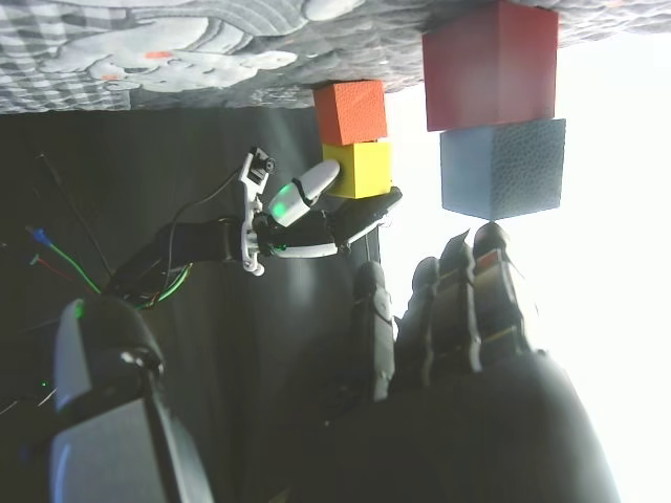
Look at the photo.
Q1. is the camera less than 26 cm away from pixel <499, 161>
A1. Yes

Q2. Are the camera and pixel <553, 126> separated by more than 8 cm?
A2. Yes

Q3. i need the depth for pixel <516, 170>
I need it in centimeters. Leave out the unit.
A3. 20.4

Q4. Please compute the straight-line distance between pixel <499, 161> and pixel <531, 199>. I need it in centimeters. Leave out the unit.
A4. 3.5

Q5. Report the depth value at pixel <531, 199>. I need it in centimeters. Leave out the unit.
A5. 21.1

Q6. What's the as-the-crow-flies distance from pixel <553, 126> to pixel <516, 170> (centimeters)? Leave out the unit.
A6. 3.7

